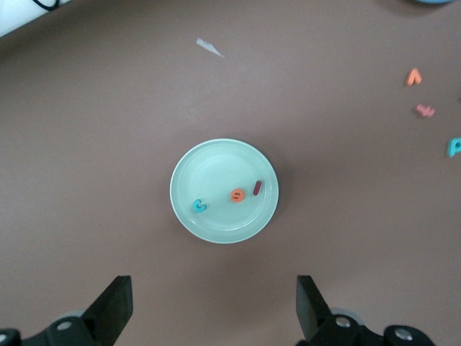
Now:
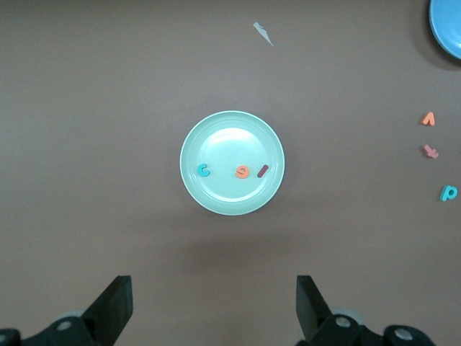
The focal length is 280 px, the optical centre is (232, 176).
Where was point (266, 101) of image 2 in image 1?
[237, 117]
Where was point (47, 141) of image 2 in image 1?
[43, 226]
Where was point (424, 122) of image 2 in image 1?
[410, 81]
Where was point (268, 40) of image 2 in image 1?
[217, 53]
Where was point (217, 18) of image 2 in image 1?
[158, 49]
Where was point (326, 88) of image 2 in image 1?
[295, 82]
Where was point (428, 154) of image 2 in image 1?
[423, 114]
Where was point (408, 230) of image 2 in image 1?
[423, 196]
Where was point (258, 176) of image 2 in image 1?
[254, 194]
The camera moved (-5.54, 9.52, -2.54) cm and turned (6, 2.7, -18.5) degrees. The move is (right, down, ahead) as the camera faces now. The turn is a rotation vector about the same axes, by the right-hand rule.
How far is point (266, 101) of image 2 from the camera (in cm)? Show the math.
Match in image 1: (237, 117)
Lens distortion: small
Corrected for the turn = (237, 117) rotated by (-6, -2.7, 18.5) degrees = (238, 149)
Parallax in y = 149 - 101 = 48 px
Pixels from centre = 149 - 176 = -27 px
Depth = (focal length · move down - pixels from centre · move ahead) / parallax = (280 · 9.52 - (-27) · (-2.54)) / 48 = (2665.6 - 68.58) / 48 = 2597.02 / 48 = 54.1 cm
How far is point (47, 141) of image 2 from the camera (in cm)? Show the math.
Match in image 1: (43, 226)
Lens distortion: small
Corrected for the turn = (43, 226) rotated by (-6, -2.7, 18.5) degrees = (9, 190)
Parallax in y = 190 - 141 = 49 px
Pixels from centre = 190 - 176 = 14 px
Depth = (focal length · move down - pixels from centre · move ahead) / parallax = (280 · 9.52 - 14 · (-2.54)) / 49 = (2665.6 - (-35.56)) / 49 = 2701.16 / 49 = 55.1 cm
